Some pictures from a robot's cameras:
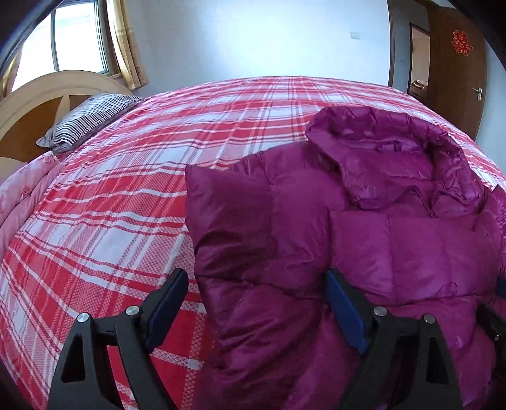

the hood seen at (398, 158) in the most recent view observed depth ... 0.192 m.
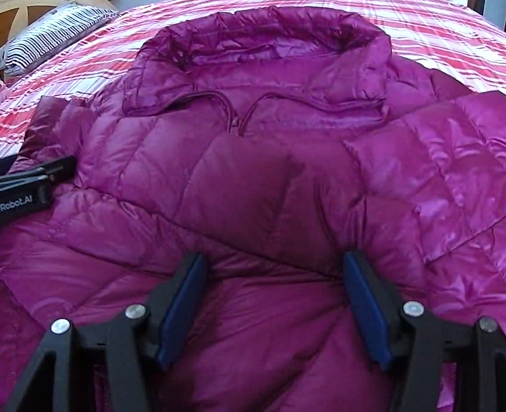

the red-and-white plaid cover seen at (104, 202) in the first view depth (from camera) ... 0.212 m.
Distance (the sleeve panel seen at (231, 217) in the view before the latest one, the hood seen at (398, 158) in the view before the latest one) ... 0.229 m.
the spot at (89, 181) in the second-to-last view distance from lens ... 0.265 m.
